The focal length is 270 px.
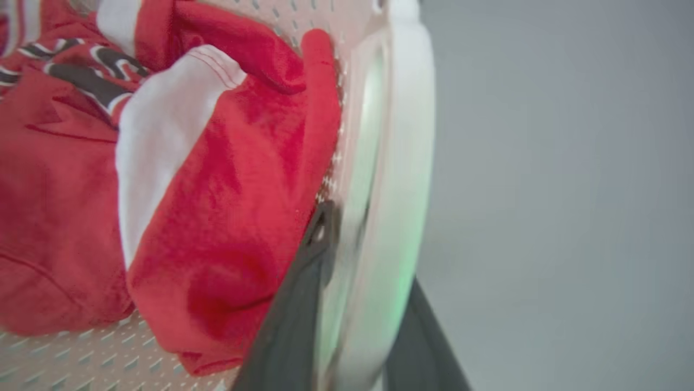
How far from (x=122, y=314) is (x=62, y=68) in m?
0.151

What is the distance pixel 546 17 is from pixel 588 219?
221 millimetres

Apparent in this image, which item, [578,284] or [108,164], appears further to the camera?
[578,284]

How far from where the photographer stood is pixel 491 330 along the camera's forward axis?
26.2 centimetres

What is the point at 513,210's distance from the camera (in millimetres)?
267

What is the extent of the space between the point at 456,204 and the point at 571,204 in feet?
0.454

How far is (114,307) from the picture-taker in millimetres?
158

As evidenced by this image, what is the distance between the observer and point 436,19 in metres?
0.250

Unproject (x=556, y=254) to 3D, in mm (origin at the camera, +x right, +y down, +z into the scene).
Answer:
(226, 67, 276)

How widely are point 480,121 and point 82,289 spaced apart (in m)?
0.334

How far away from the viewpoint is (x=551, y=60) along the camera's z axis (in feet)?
0.881

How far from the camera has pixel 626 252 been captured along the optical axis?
29.3 centimetres

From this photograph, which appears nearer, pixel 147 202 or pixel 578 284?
pixel 147 202

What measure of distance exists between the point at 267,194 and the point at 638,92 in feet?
1.385

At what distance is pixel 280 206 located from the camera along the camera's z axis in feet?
0.524

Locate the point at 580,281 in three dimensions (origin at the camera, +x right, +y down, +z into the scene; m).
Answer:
(0.260, 0.099, 0.281)

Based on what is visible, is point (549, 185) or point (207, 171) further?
point (549, 185)

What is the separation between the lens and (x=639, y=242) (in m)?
0.297

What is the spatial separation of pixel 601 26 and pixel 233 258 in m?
0.428

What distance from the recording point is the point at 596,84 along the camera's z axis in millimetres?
278

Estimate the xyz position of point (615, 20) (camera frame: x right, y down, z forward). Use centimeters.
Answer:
(30.5, -19.1, 27.7)
